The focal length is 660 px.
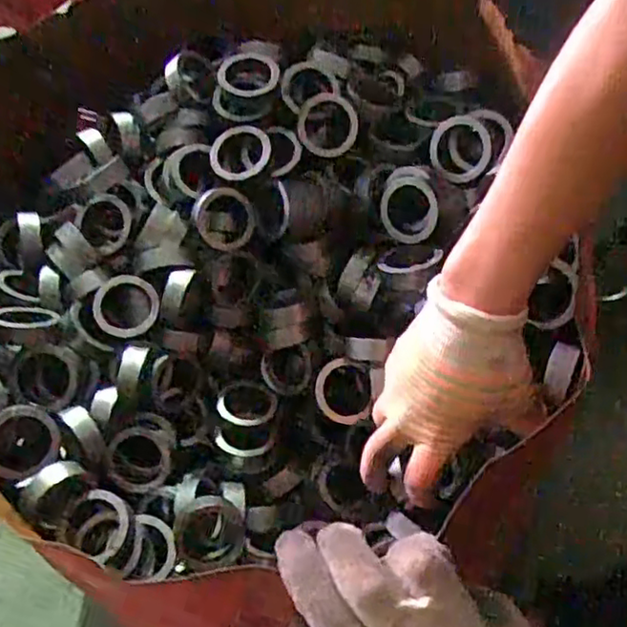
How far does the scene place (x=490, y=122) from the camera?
542 millimetres

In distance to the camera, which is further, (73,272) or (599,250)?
(73,272)

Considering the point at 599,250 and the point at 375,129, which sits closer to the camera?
the point at 599,250

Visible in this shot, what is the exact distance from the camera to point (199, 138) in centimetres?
58.7

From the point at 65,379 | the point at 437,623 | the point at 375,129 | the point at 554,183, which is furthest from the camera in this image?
the point at 375,129

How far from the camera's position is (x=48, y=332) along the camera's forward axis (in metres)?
0.516

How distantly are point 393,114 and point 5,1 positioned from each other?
0.812m

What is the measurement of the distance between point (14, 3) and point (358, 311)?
89.2 centimetres

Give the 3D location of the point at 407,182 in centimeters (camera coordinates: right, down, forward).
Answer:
(7.5, -10.5, 53.2)

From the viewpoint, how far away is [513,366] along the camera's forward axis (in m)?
0.403

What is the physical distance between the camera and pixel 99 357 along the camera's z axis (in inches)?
20.90

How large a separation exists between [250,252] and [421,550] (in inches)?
12.84

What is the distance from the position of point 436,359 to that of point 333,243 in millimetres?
178

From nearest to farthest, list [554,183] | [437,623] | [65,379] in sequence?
[437,623], [554,183], [65,379]

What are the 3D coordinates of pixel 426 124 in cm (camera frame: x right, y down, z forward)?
(9.6, -16.2, 56.7)

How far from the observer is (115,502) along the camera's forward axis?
0.483 meters

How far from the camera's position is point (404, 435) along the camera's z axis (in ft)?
1.418

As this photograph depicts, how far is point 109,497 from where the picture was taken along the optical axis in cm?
48.2

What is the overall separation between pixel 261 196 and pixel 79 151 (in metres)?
0.175

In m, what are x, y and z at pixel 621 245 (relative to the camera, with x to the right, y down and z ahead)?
(0.178, -0.039, 0.382)

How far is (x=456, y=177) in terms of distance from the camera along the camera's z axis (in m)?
0.549

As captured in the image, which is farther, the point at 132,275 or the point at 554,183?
the point at 132,275

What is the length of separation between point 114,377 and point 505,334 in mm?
310
